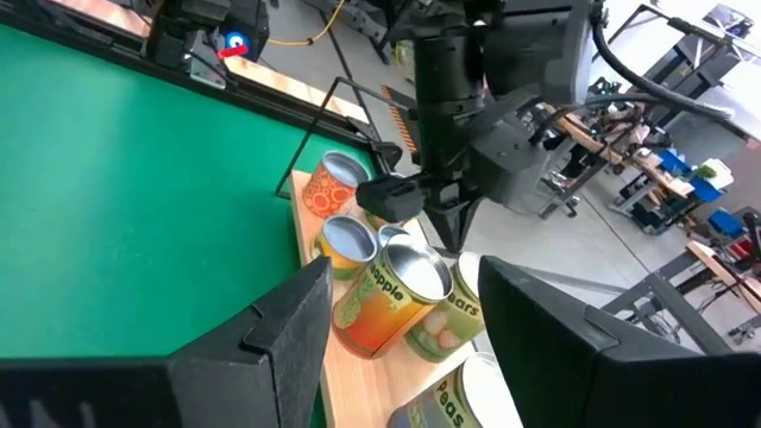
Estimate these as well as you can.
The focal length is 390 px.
Which direction along the image's vertical axis must the gripper shift to point at the round can near (450, 326)?
=> down
L/R offset to the round can near (450, 326) from the tips, in m? No need to be exact.
=> right: 0.06
Measured only along the gripper's pointing direction, how far away from the fingertips is the round can near (450, 326), in m? No need to be exact. Digits only.
=> 0.21
